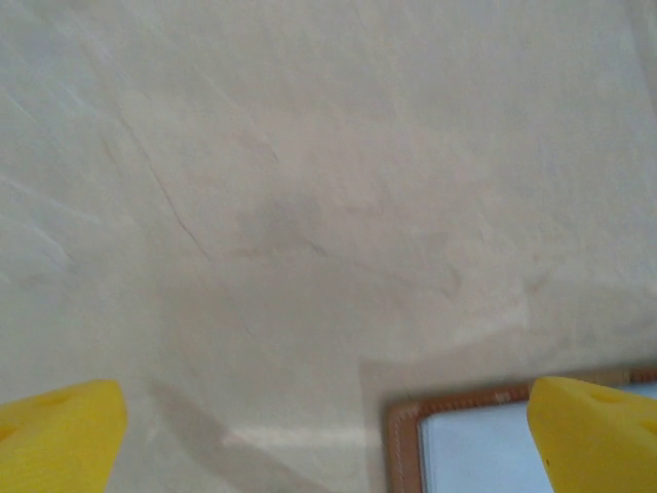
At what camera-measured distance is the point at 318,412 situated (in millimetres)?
153

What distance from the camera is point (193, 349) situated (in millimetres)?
147

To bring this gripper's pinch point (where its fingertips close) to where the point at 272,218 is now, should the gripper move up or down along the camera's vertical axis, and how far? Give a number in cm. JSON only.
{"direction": "up", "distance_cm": 4.6}

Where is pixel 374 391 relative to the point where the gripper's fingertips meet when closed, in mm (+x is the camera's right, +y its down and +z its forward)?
(19, 20, 62)

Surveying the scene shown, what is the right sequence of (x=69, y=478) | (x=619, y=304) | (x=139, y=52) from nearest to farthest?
1. (x=69, y=478)
2. (x=139, y=52)
3. (x=619, y=304)

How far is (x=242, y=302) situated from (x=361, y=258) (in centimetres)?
4.7

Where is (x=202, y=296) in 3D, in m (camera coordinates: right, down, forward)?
(-0.044, 0.018, 0.147)

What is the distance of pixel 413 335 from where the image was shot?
15.5 cm

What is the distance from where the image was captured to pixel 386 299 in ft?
0.50

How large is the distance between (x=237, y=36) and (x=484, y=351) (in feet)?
0.50

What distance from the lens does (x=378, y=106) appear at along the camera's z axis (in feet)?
0.49

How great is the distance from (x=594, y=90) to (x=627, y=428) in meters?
0.14

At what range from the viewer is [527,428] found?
0.501 ft

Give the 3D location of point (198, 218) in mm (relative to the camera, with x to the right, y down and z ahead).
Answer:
(-45, -11, 145)

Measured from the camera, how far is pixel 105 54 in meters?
0.14

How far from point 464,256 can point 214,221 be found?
96 mm

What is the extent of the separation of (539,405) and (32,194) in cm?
16.7

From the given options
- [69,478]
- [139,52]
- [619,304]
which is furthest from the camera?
[619,304]

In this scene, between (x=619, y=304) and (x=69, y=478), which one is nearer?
(x=69, y=478)

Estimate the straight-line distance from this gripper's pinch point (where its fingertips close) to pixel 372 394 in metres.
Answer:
0.07

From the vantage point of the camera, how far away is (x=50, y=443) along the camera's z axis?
0.229ft

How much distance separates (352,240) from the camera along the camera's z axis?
0.15 meters

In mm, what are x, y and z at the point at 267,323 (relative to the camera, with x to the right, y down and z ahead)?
(-20, 28, 149)

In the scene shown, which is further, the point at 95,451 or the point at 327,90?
the point at 327,90

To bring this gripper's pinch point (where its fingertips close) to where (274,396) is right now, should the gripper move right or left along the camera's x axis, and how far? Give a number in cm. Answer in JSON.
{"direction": "left", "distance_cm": 1.9}

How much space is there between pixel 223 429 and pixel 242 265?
62 millimetres
